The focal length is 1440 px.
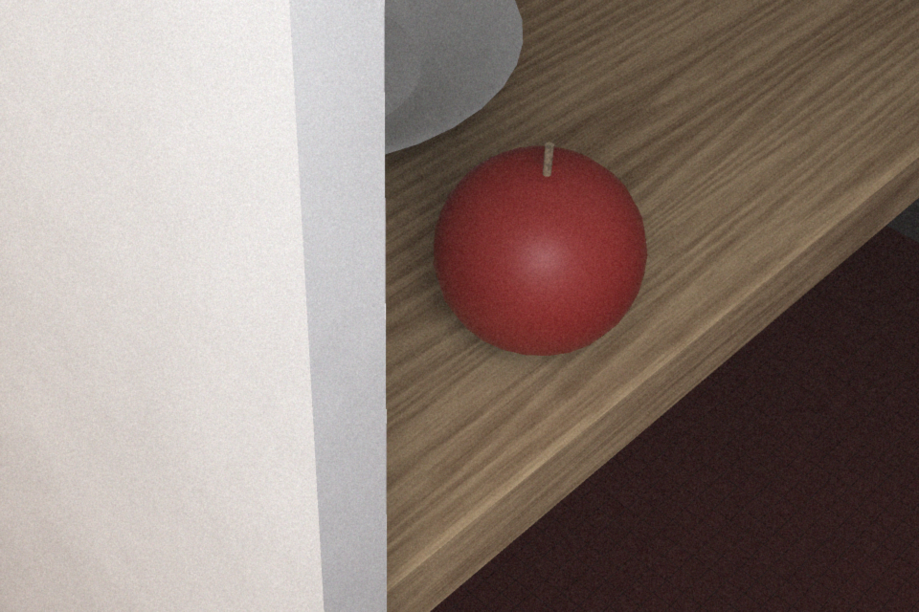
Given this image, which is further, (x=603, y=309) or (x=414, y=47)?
(x=414, y=47)

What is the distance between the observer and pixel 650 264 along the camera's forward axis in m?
0.466

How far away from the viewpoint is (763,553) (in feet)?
4.598

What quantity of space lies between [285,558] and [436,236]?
0.401ft

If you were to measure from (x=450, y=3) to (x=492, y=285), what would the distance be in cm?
18.8

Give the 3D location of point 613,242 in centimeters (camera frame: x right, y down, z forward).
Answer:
(4.3, -1.8, 40.0)

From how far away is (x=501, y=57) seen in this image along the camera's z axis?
0.514m

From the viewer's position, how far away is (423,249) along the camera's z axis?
1.534 ft

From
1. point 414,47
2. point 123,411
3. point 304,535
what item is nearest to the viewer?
point 304,535

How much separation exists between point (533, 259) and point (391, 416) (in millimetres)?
63

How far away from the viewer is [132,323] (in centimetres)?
32.6

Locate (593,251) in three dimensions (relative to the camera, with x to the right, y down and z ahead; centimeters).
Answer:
(3.7, -1.5, 39.7)

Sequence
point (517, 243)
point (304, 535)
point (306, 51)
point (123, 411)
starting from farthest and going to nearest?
point (517, 243) > point (123, 411) > point (304, 535) > point (306, 51)

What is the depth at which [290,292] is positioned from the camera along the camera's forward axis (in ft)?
0.870

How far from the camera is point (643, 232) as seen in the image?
0.415m

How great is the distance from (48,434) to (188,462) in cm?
8.5

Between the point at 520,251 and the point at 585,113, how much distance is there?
0.144 meters

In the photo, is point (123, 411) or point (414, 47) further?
point (414, 47)

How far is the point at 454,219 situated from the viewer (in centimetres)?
40.9

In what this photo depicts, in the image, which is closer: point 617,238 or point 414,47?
point 617,238

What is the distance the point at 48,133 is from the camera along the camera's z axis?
307mm

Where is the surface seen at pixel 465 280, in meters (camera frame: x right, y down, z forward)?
(0.002, -0.007, 0.405)

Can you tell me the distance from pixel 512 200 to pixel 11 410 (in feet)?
0.527
